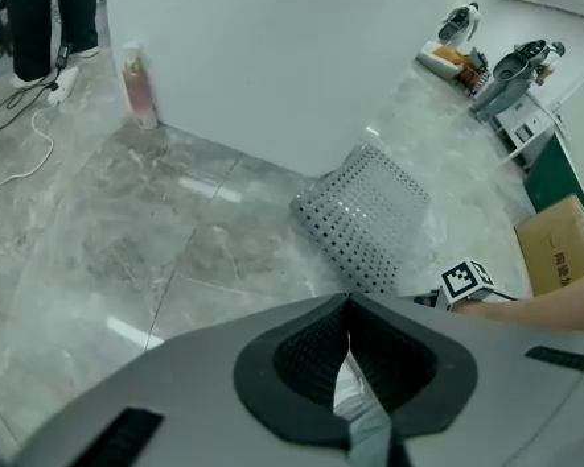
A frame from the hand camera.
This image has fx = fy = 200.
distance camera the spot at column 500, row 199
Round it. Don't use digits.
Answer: Ninety-one centimetres.
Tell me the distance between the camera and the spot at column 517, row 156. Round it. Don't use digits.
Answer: One hundred sixty-one centimetres.
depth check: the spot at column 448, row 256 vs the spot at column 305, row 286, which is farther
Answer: The spot at column 448, row 256.
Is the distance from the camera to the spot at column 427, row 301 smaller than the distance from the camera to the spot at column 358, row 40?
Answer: No.
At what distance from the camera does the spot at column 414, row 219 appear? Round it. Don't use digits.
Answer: Sixty-two centimetres.
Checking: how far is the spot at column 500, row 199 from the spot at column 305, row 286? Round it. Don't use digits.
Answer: One hundred fifty-one centimetres.
